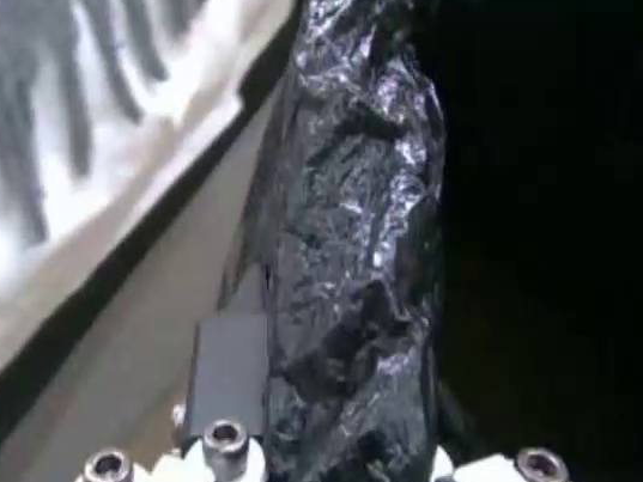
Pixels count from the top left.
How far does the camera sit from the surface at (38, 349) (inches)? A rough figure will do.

Approximately 19 inches.

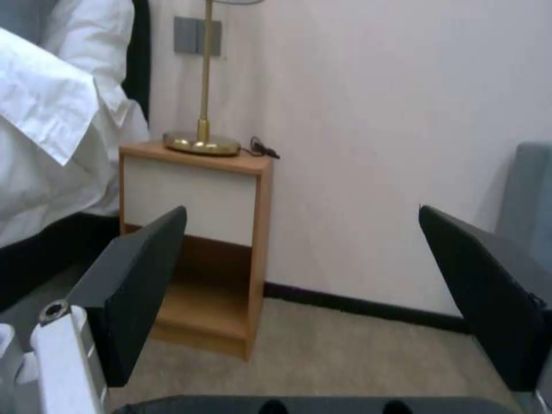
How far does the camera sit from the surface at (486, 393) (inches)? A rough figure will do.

Approximately 34 inches.

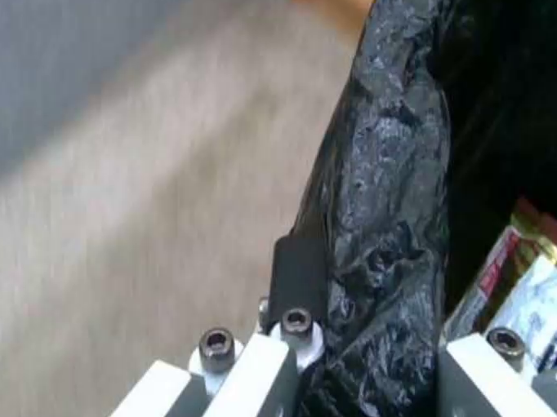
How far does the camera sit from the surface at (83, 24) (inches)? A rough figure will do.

Approximately 20 inches.

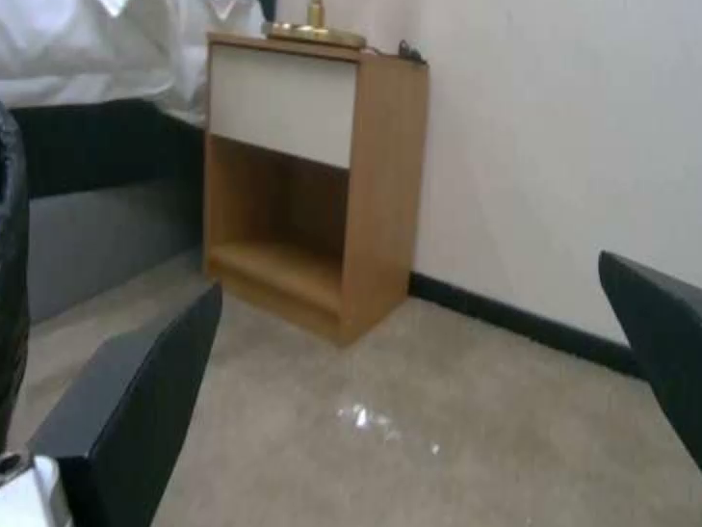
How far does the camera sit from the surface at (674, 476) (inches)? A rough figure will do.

Approximately 29 inches.

